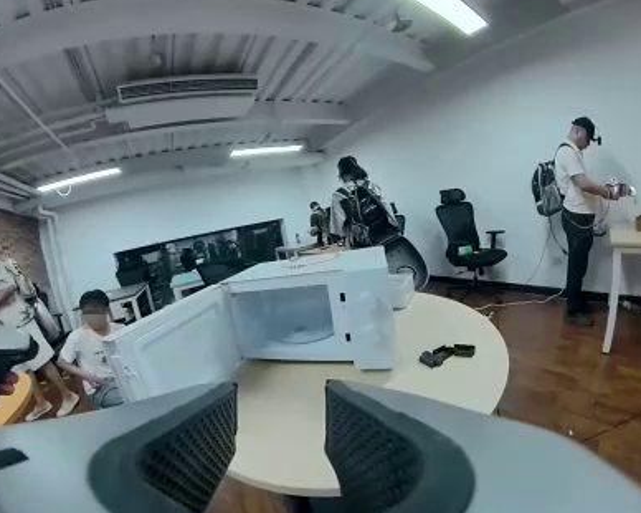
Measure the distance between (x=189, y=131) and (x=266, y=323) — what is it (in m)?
3.670

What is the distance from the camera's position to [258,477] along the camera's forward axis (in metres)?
0.312

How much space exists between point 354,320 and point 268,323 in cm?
36.8

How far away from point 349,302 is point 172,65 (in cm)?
282.9

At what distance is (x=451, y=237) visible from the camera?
2.672m

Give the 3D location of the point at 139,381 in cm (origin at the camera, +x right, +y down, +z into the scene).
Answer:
(-30.9, 22.3, 33.7)

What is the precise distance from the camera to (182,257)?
13.405 ft

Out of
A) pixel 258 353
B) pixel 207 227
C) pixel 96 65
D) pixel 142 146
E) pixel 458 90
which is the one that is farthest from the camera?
pixel 207 227

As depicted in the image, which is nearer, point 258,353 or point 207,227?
point 258,353

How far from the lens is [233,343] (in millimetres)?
647

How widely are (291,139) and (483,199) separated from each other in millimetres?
3402

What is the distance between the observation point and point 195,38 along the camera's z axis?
1644 mm

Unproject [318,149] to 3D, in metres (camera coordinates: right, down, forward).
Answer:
(-0.008, -2.059, 4.645)

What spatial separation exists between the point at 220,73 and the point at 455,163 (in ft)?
9.423

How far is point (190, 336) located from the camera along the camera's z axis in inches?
19.32

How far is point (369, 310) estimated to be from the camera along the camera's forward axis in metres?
0.536

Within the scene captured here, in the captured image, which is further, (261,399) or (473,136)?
(473,136)

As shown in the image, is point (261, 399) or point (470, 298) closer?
point (261, 399)

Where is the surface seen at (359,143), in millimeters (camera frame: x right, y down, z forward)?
(663, -1822, 3889)

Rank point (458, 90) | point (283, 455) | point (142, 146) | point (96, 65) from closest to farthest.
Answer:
1. point (283, 455)
2. point (96, 65)
3. point (458, 90)
4. point (142, 146)

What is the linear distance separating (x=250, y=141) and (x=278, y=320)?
430.1 centimetres

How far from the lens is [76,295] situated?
313.7 cm

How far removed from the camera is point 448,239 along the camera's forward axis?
267.1 cm
